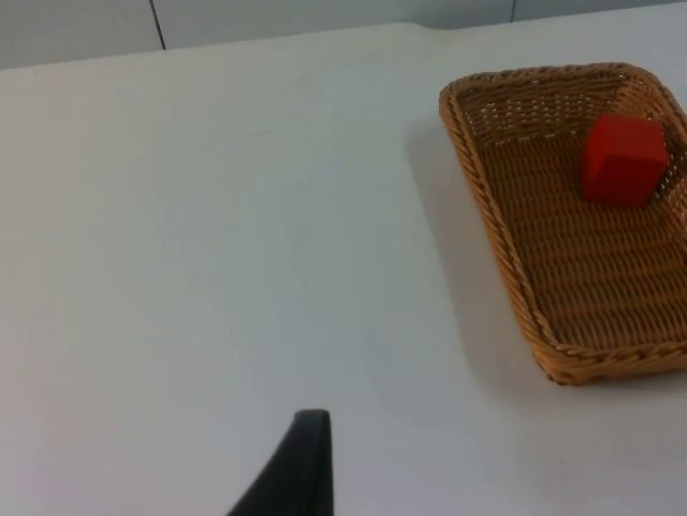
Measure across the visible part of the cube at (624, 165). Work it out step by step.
Physical span: about 7.2 cm
Edge pixels: (619, 204), (631, 116)
Span in pixels = sqrt((631 - 619)^2 + (204 - 116)^2) = 89 px
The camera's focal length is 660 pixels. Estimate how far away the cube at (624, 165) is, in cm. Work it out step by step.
Depth = focal length * physical span / span in pixels = 660 * 7.2 / 89 = 53.4 cm
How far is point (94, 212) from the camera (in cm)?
59.1
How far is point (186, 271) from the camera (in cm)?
54.0
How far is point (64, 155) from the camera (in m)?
0.65
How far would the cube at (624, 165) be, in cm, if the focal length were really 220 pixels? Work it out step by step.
Depth = focal length * physical span / span in pixels = 220 * 7.2 / 89 = 17.8 cm
